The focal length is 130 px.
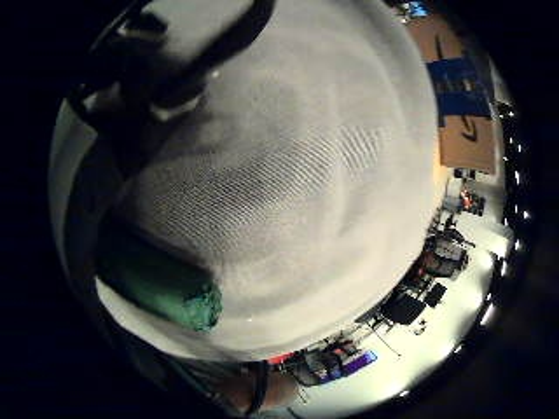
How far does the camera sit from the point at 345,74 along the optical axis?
0.217ft
